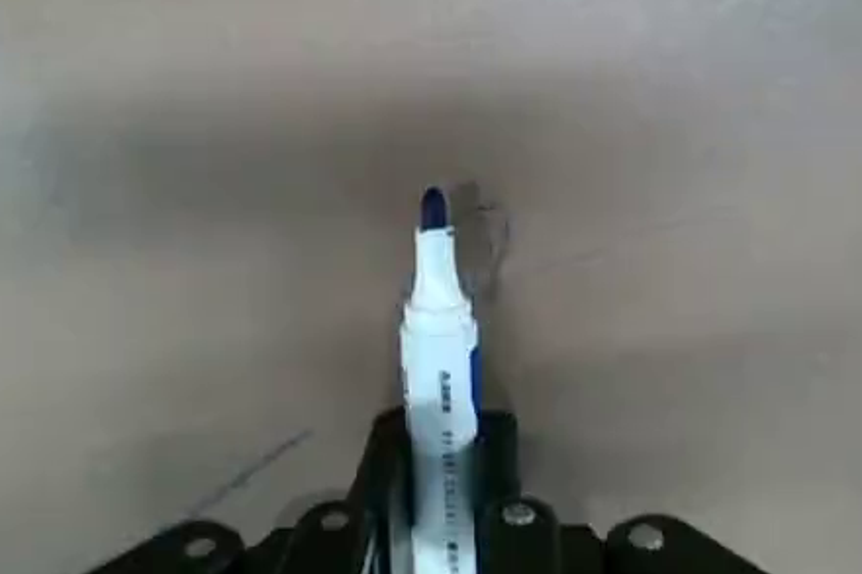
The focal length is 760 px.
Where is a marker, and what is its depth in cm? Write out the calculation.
Location: (439, 326)
Edge pixels: (409, 419), (477, 417)
Size in the image = √((477 - 409)² + (419 - 417)²) = 68 px
Real size ≈ 1.3 cm
Distance from the camera = focal length · real size / size in the image = 760 · 1.3 / 68 = 14.5 cm
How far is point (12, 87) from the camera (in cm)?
14.8
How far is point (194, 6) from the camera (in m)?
0.145
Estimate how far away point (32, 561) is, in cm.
16.4
